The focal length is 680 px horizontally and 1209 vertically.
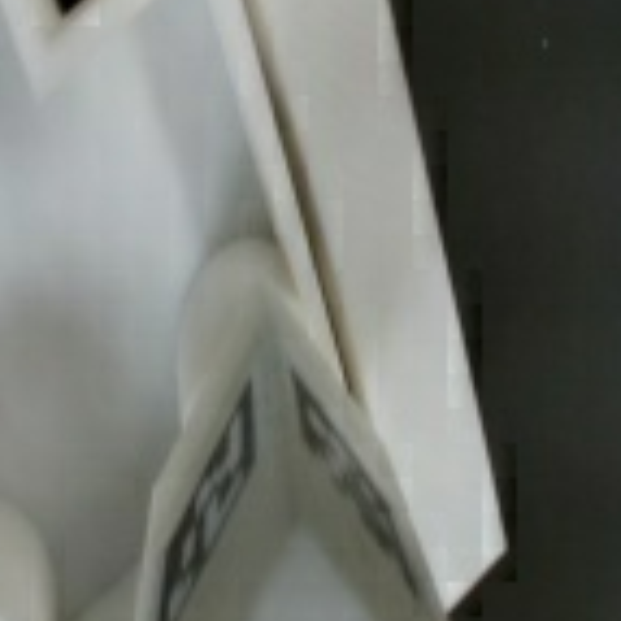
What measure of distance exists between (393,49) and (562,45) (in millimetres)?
60

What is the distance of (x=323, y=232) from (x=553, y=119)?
70mm

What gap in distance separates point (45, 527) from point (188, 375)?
4.2 centimetres

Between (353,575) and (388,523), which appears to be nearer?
(353,575)

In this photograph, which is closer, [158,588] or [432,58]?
[158,588]

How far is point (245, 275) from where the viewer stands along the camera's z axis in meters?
0.14

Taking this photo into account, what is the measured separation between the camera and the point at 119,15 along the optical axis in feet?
0.38

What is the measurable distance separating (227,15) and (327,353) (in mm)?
40

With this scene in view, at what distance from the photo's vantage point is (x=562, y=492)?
0.616 feet

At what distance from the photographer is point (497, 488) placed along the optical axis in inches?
7.18

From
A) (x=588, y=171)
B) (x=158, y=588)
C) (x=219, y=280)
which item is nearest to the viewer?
(x=158, y=588)

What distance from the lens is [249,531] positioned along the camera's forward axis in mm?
71

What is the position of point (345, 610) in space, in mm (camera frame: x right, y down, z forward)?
(3, 16, 63)

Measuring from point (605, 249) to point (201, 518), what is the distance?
12.6 centimetres

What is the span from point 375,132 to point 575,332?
8.0 centimetres

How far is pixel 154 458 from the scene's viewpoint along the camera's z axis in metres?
0.16

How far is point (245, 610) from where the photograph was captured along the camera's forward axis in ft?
0.21

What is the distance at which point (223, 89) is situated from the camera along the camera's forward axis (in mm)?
147

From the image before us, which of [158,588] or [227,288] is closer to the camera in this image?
[158,588]

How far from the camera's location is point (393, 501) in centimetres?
11.1

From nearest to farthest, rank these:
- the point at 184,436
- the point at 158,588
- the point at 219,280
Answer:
the point at 158,588
the point at 184,436
the point at 219,280

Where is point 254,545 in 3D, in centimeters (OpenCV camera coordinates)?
(-0.6, 1.3, 6.9)

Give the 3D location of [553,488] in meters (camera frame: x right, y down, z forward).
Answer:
(0.065, 0.027, 0.187)
